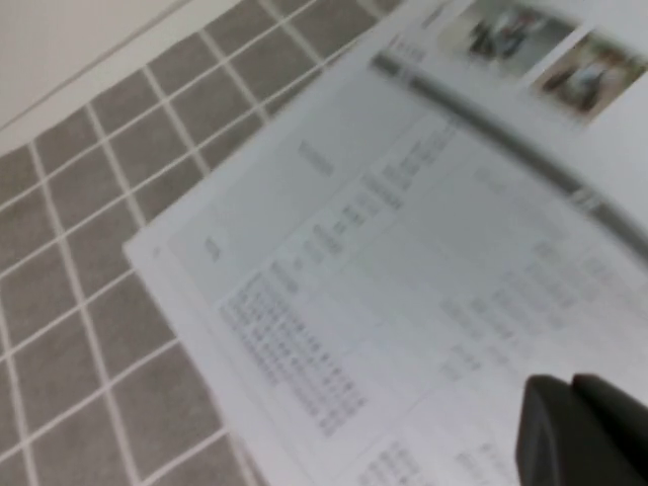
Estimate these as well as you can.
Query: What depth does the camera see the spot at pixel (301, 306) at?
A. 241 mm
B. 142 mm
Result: A.
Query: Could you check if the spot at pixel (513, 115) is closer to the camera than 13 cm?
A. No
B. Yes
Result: A.
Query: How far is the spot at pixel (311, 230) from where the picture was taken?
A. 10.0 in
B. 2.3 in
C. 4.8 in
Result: A.
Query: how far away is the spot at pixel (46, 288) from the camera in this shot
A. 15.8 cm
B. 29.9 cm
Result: B.
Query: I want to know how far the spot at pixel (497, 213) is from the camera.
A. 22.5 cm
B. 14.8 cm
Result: A.
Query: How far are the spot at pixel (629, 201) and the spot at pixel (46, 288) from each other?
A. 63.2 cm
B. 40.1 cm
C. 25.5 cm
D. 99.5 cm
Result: C.
